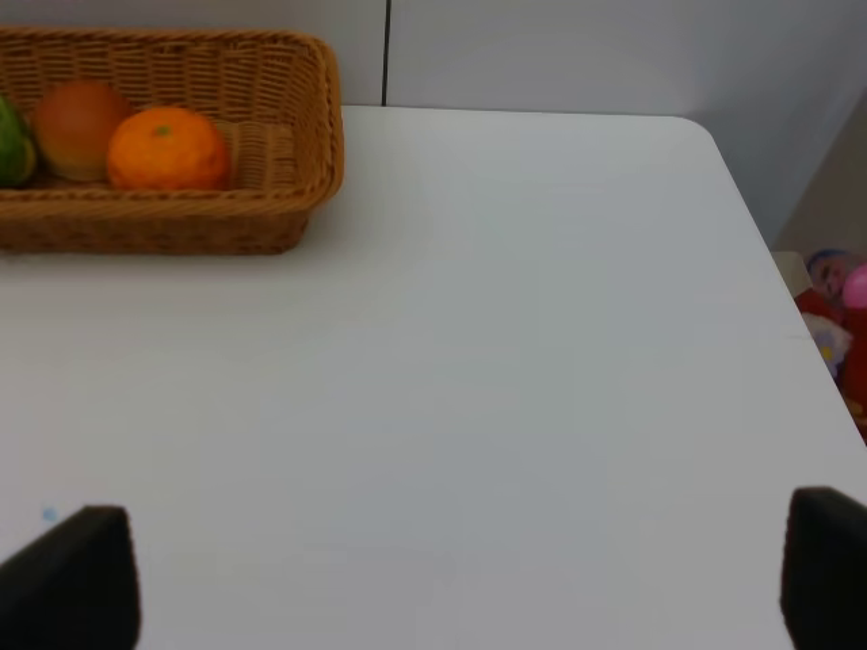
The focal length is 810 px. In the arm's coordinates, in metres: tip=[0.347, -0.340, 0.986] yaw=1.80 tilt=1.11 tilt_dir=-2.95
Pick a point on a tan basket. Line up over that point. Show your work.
Tan basket: at (291, 217)
Where the gripper would land: below the picture
Error right in the picture ≈ -0.073 m
Error up in the picture ≈ 0.321 m
Picture right, in the arm's axes = (cos(yaw), sin(yaw)) = (cos(1.80), sin(1.80)) = (-0.227, 0.974)
Picture up, in the arm's axes = (-sin(yaw), cos(yaw)) = (-0.974, -0.227)
Move = error right * picture right + error up * picture up = -0.073 * (-0.227, 0.974) + 0.321 * (-0.974, -0.227) = (-0.296, -0.144) m
New position = tip + move = (0.347, -0.340) + (-0.296, -0.144) = (0.051, -0.484) m
Distance to move = sqrt((-0.296)^2 + (-0.144)^2) = 0.329 m
Lined up already (within 0.02 m)? 0.329 >= 0.02, so no
